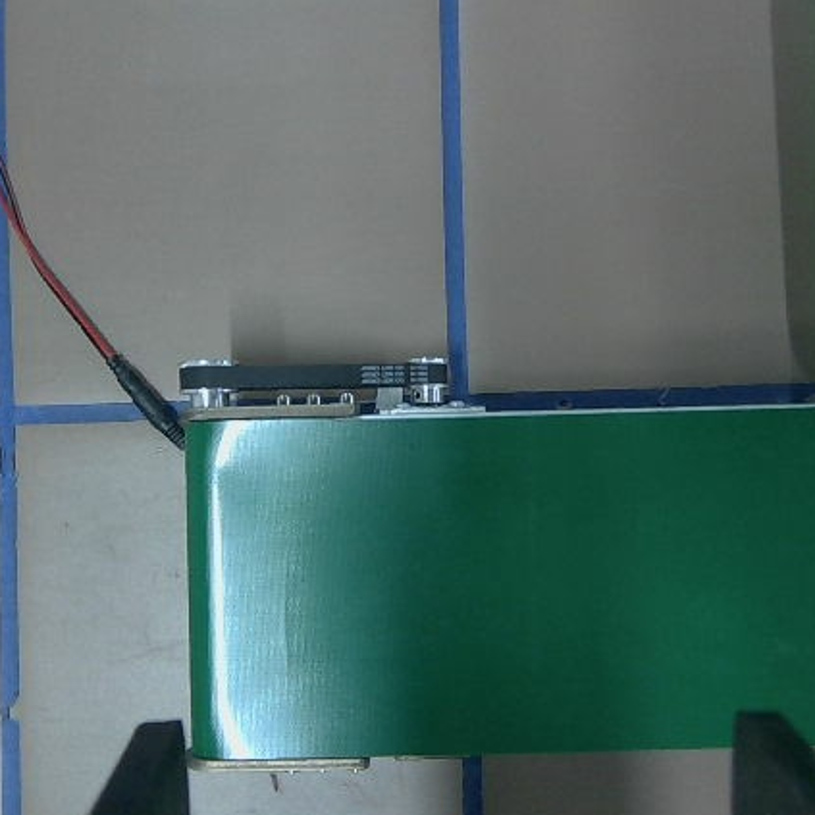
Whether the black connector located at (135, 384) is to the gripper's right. no
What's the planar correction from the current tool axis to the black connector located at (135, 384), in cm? left: 14.3cm / up: 3.9cm
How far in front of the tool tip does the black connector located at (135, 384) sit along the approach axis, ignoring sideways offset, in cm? approximately 31.0cm
